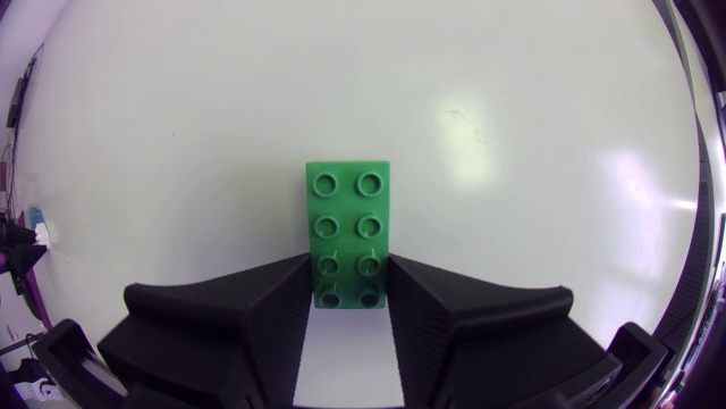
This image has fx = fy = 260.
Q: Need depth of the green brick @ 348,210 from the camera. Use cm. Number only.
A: 10.5
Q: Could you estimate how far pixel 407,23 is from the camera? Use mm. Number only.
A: 123
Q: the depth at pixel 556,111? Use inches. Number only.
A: 4.6
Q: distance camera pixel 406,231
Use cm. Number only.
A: 12.7
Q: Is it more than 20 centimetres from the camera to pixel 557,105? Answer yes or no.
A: No.
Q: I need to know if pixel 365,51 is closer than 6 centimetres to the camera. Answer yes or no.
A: No.
